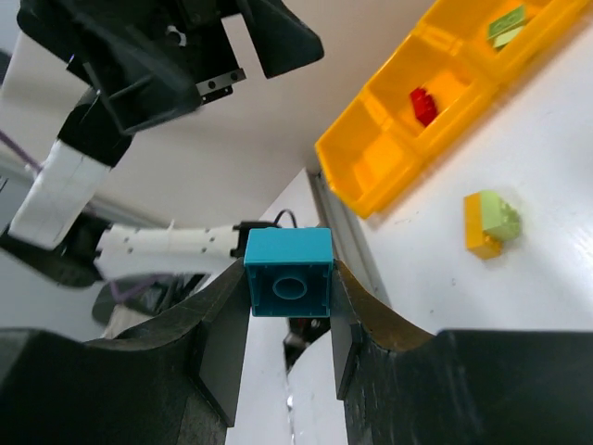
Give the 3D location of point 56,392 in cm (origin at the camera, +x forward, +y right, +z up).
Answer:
(3.8, -2.6, -1.8)

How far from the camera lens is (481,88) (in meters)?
0.44

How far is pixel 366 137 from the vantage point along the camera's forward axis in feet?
2.09

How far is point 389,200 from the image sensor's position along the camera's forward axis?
1.752ft

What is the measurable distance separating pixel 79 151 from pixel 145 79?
19.9cm

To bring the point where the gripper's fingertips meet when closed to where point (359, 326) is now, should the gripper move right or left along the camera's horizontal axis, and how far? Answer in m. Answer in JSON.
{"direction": "right", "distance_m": 0.018}

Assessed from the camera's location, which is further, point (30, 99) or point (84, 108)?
point (30, 99)

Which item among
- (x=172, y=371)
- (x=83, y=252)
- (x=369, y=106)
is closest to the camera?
(x=172, y=371)

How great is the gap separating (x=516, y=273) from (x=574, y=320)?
0.06 metres

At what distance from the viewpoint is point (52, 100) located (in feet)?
2.04

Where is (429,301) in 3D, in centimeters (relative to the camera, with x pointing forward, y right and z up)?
(41.5, 14.3, -9.4)

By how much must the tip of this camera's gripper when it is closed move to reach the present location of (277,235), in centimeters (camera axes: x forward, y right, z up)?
(-1.0, -0.4, 1.3)

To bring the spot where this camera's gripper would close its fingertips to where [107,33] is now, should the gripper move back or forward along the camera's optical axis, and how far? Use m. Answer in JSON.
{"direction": "forward", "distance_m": 0.048}

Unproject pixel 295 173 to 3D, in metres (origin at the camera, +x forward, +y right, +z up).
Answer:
(0.813, -0.021, 0.102)

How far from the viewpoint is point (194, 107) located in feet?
0.61

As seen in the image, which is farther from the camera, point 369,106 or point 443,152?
point 369,106

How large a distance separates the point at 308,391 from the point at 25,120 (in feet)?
2.16

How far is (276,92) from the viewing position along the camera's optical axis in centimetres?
69.7

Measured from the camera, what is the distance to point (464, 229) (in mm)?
381

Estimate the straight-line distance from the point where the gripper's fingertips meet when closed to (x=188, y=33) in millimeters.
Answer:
210

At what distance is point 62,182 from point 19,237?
0.12m

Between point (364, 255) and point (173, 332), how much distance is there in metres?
0.49

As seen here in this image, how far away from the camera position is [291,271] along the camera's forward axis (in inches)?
5.31

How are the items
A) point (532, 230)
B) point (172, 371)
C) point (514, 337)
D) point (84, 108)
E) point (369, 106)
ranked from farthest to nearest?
point (369, 106)
point (532, 230)
point (84, 108)
point (172, 371)
point (514, 337)

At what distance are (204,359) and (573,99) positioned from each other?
0.46m

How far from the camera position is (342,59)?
0.68 m

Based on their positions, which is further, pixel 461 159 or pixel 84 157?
pixel 461 159
